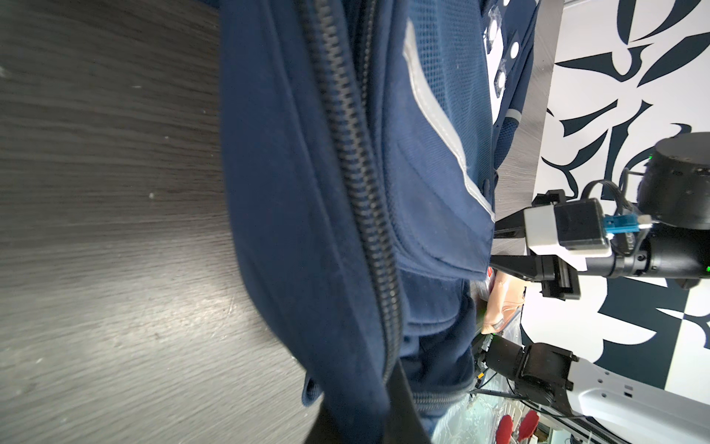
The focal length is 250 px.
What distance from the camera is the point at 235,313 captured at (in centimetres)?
15.8

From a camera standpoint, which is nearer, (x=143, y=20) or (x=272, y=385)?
(x=143, y=20)

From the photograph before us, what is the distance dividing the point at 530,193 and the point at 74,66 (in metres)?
0.772

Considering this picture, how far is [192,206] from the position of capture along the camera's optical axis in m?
0.133

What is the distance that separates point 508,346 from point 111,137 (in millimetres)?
603

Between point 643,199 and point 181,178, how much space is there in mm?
364

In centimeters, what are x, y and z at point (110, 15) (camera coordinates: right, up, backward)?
(-10.6, 7.7, -10.4)

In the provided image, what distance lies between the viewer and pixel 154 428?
0.446ft

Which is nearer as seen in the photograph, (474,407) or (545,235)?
(545,235)

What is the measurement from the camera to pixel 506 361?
1.528ft

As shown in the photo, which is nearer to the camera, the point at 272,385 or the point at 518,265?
the point at 272,385

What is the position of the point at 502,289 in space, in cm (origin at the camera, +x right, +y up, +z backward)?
(25.2, -12.8, -44.7)

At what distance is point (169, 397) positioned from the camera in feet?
0.455

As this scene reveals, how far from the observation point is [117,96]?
10.8 centimetres

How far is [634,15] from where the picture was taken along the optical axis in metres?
0.570

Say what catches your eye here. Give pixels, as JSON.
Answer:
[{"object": "long zip", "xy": [365, 172]}]

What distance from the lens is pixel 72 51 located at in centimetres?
9.8

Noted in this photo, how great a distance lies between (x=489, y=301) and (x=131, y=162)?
51.3 centimetres
